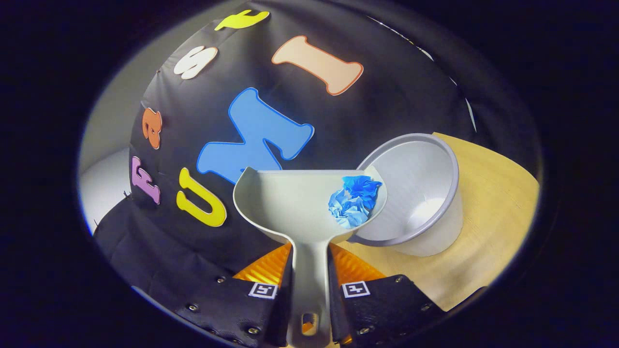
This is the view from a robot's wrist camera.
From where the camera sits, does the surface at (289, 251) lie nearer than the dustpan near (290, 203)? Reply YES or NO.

YES

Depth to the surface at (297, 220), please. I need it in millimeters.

170

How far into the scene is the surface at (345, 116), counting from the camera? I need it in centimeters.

43.5

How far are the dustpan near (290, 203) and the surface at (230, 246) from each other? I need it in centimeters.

69.1

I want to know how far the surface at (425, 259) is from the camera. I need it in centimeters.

23.0

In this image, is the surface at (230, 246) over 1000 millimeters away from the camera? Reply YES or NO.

NO

